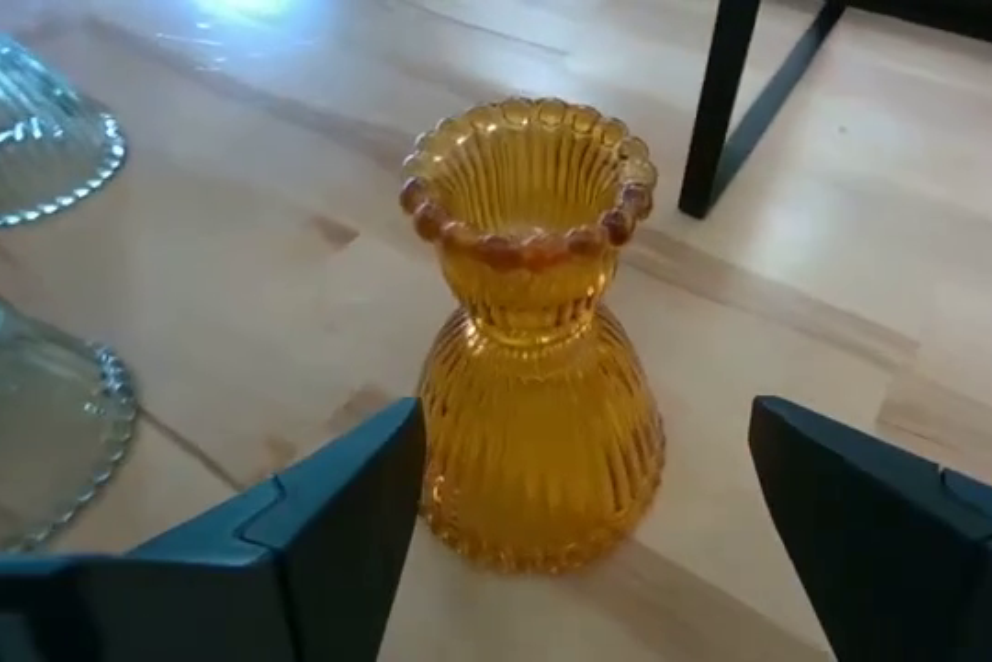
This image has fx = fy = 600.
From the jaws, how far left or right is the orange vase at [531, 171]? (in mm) left: 13
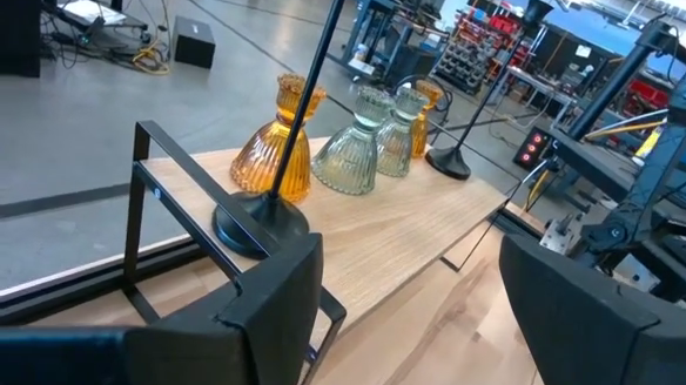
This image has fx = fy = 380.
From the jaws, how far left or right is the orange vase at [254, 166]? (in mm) left: 118
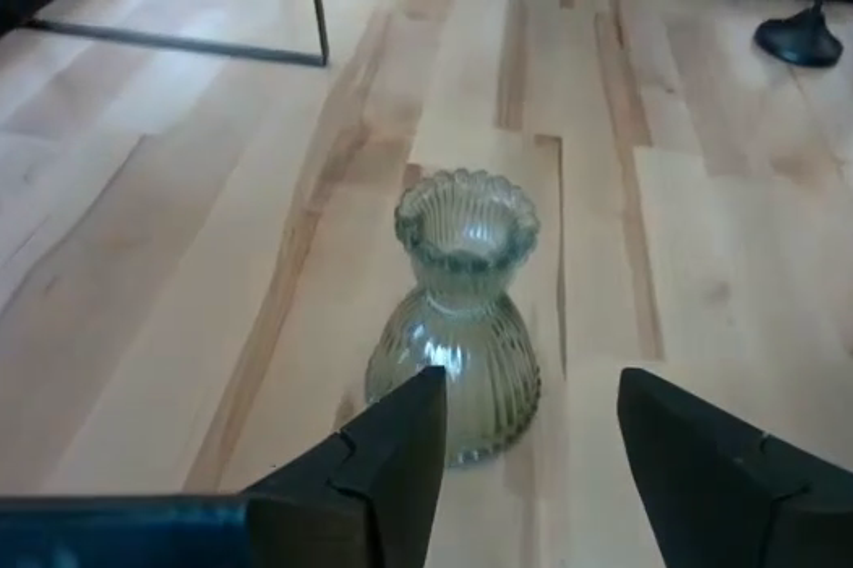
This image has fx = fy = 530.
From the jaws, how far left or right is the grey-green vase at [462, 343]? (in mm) left: 18
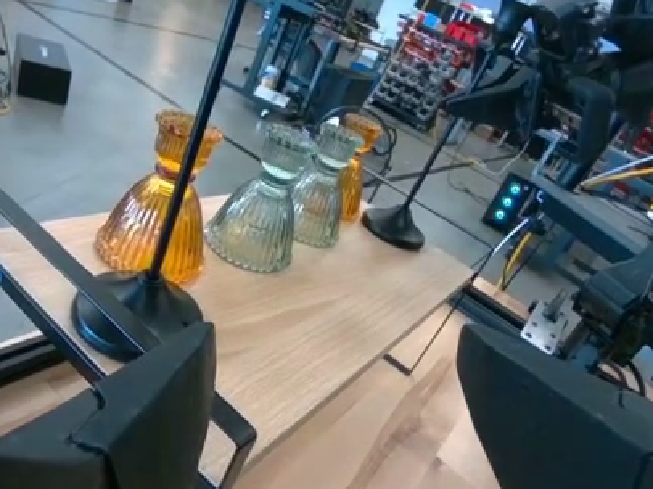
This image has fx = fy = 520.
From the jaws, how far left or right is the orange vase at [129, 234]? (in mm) left: 114
